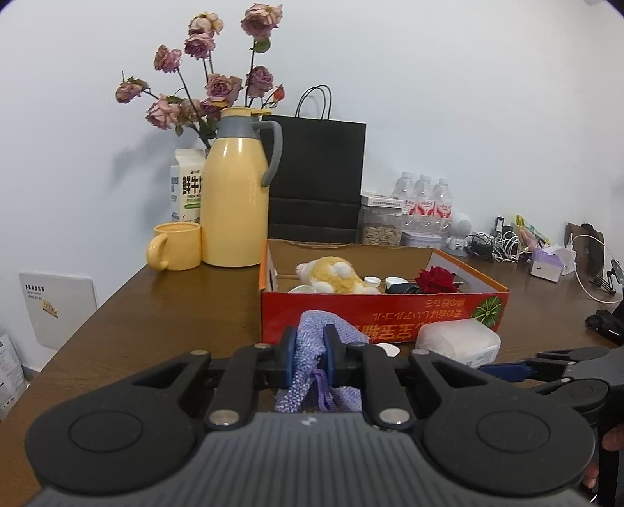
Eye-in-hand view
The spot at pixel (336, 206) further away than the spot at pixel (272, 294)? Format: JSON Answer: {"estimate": true}
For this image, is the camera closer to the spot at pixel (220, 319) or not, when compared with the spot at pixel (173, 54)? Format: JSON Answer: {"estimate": true}
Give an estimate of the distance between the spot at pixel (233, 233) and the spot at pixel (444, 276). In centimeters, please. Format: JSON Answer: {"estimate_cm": 37.1}
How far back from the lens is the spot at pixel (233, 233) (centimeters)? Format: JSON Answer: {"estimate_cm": 53.0}
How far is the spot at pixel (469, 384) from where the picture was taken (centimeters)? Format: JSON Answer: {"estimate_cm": 7.4}
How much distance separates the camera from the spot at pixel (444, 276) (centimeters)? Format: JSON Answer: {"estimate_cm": 37.3}
